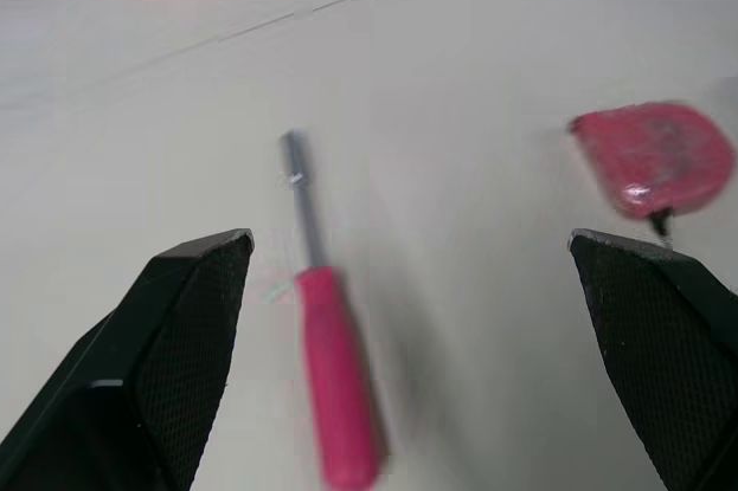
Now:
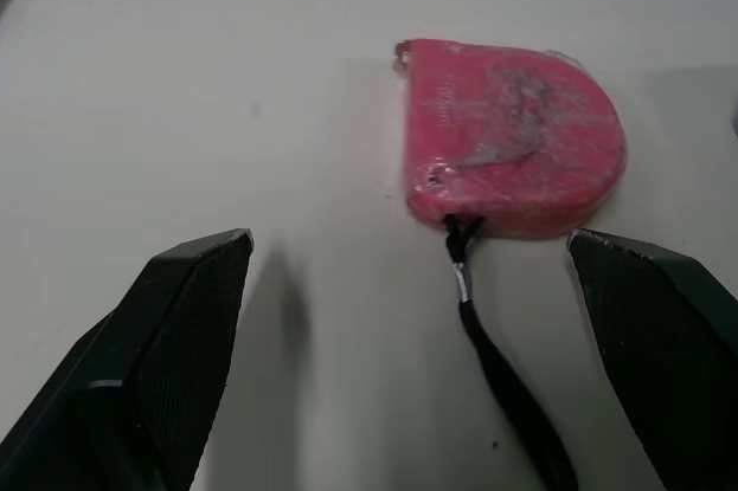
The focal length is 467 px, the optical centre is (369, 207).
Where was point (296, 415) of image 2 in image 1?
hidden
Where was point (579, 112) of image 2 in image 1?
[700, 134]
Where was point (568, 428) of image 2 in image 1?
out of view
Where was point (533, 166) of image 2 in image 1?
[690, 174]
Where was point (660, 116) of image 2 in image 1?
[735, 113]
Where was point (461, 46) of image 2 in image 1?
[613, 112]
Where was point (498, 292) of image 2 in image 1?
[691, 247]
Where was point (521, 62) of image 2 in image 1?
[652, 111]
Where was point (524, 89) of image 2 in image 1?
[661, 129]
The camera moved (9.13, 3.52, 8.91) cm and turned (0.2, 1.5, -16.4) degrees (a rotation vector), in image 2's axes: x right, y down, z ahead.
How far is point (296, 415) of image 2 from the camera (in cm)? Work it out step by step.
Match in image 1: hidden, so can't triangulate
Depth by eye ≈ 9.4 cm
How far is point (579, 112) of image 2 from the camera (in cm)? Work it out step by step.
Match in image 1: (700, 134)
Lens distortion: small
Corrected for the turn = (700, 134) rotated by (-0.2, -1.5, 16.4) degrees = (689, 230)
Shift in y = 230 - 112 = 118 px
Pixels from centre = 230 - 207 = 23 px
Depth = (focal length · move down - pixels from centre · move ahead) / shift = (467 · 3.52 - 23 · 8.91) / 118 = (1643.84 - 204.93) / 118 = 1438.91 / 118 = 12.2 cm
